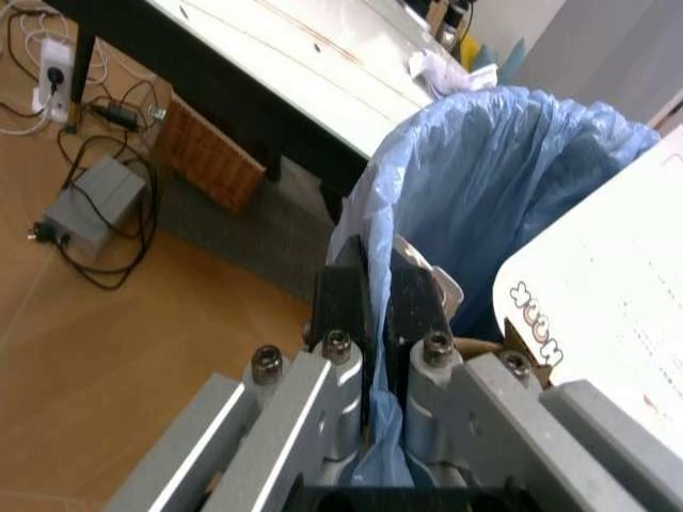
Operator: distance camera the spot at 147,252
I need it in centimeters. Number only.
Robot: 102.6
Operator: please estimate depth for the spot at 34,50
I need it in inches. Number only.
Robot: 45.1
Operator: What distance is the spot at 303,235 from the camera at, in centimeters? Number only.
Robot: 130.3
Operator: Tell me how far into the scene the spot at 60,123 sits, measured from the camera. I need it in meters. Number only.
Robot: 1.064
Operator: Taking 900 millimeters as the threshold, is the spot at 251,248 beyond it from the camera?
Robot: Yes
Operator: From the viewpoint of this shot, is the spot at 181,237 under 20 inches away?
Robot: No
